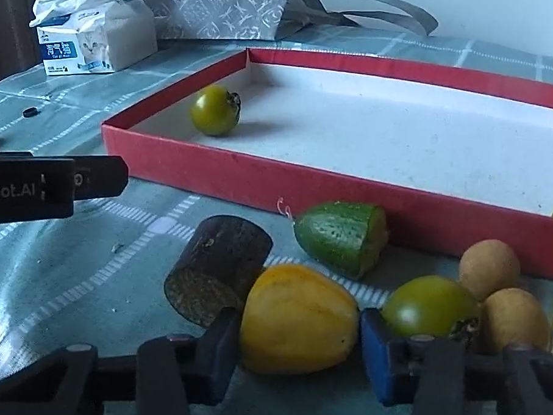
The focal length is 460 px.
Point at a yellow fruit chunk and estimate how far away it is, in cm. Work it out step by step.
Location: (298, 326)
Edges: (242, 319), (358, 319)
Size in the image = 358 − 242 = 116 px
Real size ≈ 3.3 cm
Depth = focal length × real size / size in the image = 460 × 3.3 / 116 = 13.1 cm
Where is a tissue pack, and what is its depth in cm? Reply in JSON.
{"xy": [105, 37], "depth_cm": 46.3}
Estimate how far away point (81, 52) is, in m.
0.48
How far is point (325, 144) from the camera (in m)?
0.30
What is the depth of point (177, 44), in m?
0.58
